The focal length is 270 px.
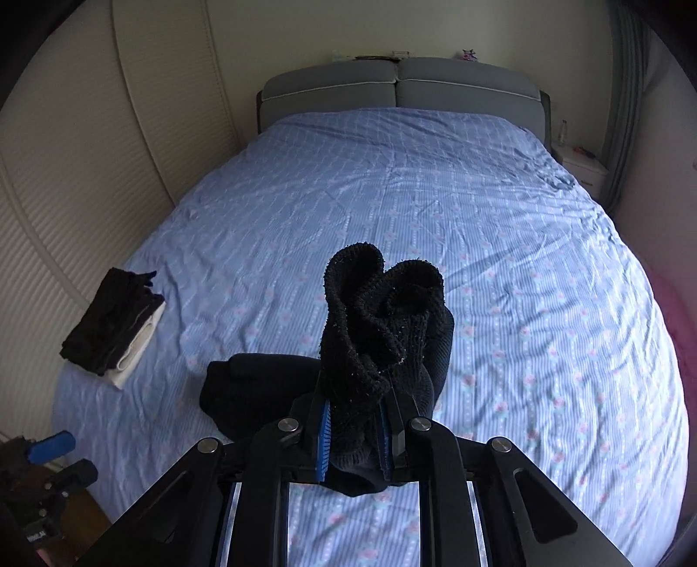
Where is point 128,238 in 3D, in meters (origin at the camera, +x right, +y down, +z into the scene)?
(-1.323, -0.363, 1.154)

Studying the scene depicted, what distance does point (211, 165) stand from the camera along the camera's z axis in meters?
1.707

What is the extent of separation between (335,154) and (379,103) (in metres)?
0.688

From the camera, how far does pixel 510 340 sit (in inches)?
14.75

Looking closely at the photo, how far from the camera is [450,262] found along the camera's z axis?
19.41 inches

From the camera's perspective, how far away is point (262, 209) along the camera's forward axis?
715 mm

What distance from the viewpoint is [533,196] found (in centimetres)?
64.7

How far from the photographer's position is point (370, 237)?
0.561m

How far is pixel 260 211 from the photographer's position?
2.323 feet

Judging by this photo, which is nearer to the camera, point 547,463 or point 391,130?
point 547,463

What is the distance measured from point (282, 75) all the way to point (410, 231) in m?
1.678

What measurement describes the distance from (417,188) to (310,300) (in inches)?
17.75

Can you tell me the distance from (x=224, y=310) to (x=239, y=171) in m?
0.819

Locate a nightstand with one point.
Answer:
(579, 168)

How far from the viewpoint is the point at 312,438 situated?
69mm

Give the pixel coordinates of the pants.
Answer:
(384, 331)

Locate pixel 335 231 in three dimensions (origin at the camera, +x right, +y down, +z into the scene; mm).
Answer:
(-36, -152, 587)

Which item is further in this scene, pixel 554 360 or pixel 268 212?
pixel 268 212

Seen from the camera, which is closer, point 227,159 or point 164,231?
point 164,231
